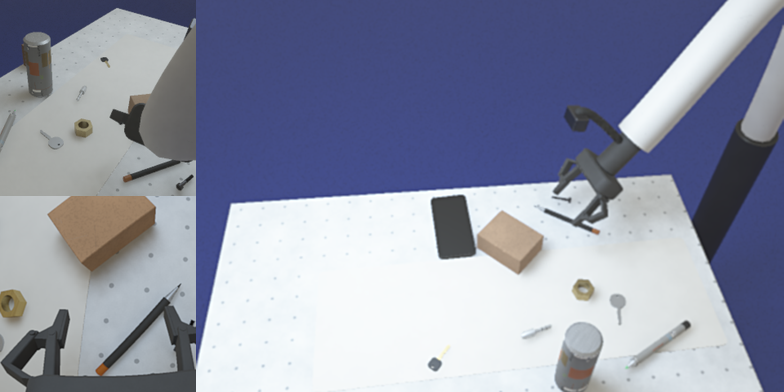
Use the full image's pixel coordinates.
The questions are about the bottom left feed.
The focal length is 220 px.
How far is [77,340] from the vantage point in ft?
0.789

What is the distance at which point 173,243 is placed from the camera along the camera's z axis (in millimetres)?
229

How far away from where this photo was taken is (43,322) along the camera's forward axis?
0.252 metres

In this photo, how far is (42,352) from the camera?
249 millimetres

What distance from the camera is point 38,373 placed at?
0.812 ft

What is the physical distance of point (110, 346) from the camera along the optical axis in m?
0.233

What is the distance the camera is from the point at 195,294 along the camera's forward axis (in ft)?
0.715

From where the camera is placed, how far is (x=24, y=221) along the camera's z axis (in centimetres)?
27.4

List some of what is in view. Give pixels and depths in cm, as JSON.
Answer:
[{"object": "box", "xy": [103, 217], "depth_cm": 20.3}, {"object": "nut", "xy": [5, 304], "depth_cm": 25.8}, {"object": "pen", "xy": [136, 333], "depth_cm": 21.9}]
